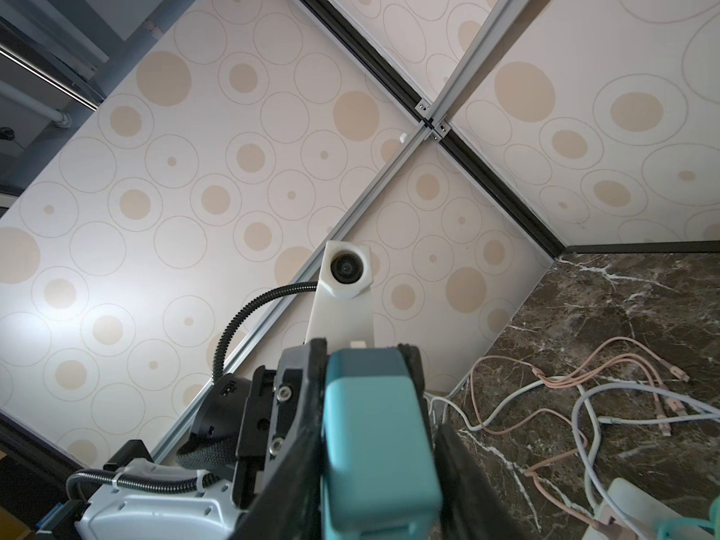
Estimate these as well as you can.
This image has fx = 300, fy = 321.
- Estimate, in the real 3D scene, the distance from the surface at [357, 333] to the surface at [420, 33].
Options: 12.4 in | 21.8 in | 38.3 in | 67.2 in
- 21.8 in
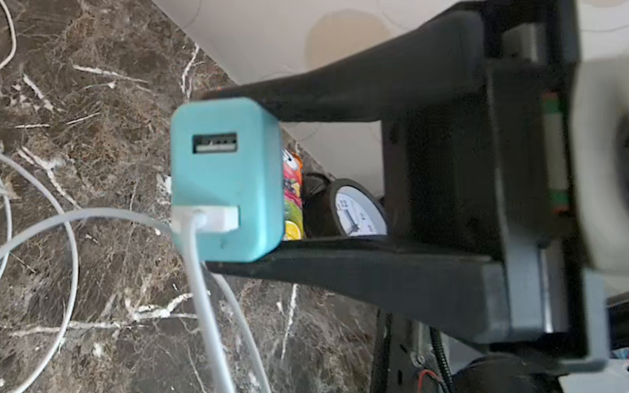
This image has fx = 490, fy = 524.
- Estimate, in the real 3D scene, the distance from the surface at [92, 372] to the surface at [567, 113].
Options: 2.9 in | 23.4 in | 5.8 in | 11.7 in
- 11.7 in
